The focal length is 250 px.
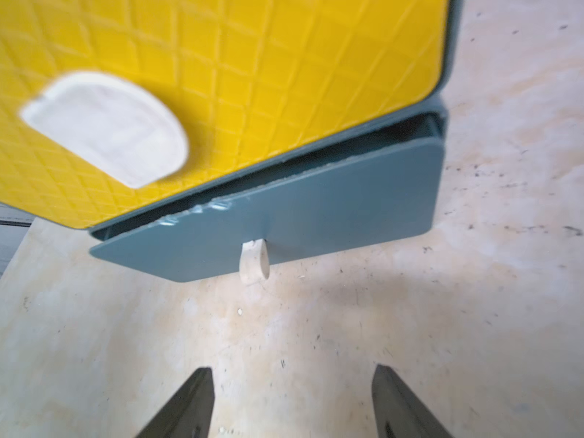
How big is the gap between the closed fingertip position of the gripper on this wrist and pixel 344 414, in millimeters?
49

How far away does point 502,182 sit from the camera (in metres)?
0.13

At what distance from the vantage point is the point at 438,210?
0.447ft

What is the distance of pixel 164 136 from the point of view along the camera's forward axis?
7.4 centimetres

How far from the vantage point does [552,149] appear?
125 millimetres

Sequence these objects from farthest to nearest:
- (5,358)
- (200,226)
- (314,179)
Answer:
(5,358) → (200,226) → (314,179)

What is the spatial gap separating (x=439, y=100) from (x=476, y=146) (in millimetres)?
92

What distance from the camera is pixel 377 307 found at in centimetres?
13.0

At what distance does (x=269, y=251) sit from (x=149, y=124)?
9.1cm

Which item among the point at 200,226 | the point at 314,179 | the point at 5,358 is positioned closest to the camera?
the point at 314,179

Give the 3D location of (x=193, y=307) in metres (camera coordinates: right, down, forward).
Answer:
(-0.074, 0.062, 0.182)

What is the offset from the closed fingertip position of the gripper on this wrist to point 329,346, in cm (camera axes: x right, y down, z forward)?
(1.9, 1.1, 3.9)

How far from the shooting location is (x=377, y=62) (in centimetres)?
6.2

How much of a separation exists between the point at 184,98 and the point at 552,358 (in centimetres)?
16.1

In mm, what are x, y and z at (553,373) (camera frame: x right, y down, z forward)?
(104, 57, 94)

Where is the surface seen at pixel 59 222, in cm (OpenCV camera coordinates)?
(-12.2, 0.2, 13.0)

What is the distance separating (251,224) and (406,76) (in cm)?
8.3

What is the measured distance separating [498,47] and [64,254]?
0.45 meters

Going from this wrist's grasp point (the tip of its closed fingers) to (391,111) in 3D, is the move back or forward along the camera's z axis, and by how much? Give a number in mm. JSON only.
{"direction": "back", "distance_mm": 19}

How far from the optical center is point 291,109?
0.240 feet

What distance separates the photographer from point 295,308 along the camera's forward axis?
0.487 feet

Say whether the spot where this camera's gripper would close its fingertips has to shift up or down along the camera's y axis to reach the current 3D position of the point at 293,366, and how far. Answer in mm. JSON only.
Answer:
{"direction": "down", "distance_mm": 23}

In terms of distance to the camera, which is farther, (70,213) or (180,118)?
(70,213)

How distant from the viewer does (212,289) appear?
0.594 feet

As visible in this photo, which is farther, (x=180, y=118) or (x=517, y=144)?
(x=517, y=144)

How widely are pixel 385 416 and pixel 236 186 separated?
95 millimetres

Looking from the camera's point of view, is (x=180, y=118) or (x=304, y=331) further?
(x=304, y=331)
